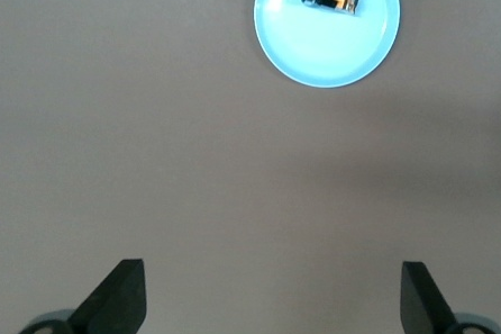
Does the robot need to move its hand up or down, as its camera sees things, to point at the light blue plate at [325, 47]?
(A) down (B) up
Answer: (B) up
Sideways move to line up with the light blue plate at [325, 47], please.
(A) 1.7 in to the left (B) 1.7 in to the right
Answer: (B) 1.7 in to the right
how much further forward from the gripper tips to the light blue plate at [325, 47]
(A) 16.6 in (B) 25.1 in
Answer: (A) 16.6 in
